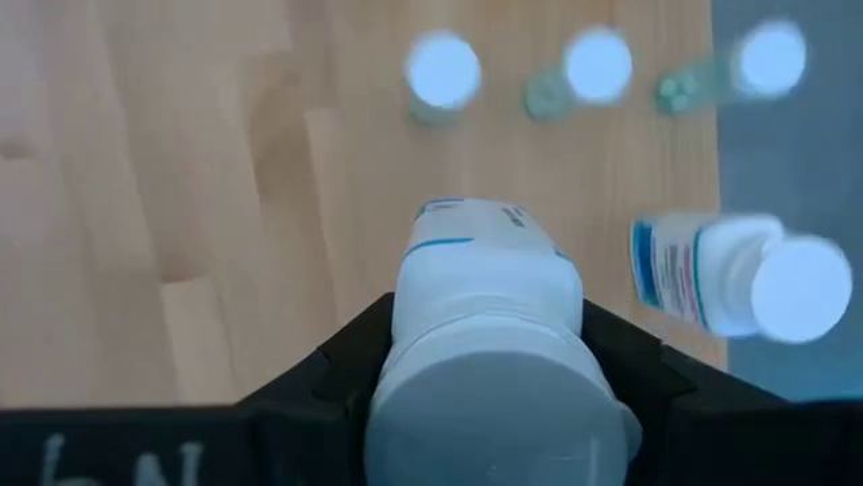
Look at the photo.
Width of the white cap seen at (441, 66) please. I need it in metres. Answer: 0.03 m
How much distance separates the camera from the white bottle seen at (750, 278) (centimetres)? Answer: 16 cm
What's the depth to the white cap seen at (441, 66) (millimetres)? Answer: 159 mm
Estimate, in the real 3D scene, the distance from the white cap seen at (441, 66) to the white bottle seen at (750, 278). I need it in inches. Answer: 5 in
